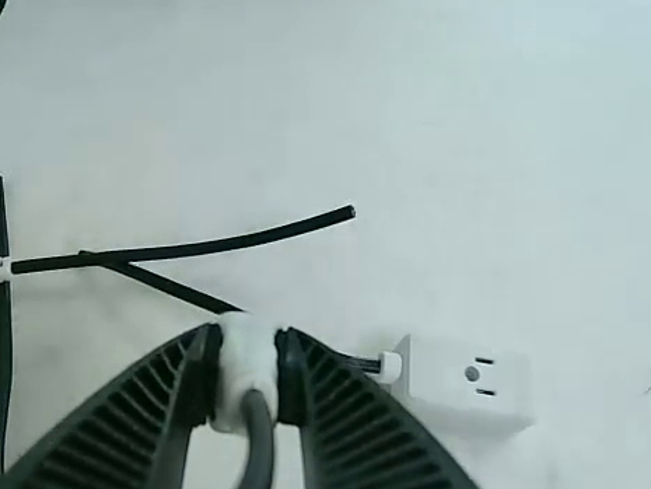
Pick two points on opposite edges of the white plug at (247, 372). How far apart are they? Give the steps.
Actual size ≈ 1.2 cm
Edges: (219, 372), (278, 374)
Size in the image = √((278 − 219)² + (374 − 372)²) = 59 px
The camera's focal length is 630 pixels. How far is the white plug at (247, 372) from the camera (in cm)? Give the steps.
Depth = focal length × actual size ÷ size in the image = 630 × 1.2 ÷ 59 = 12.8 cm
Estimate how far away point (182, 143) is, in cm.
28.7
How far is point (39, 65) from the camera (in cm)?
29.9
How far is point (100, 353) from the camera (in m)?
0.23
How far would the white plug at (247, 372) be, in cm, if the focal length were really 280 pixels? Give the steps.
Depth = focal length × actual size ÷ size in the image = 280 × 1.2 ÷ 59 = 5.7 cm
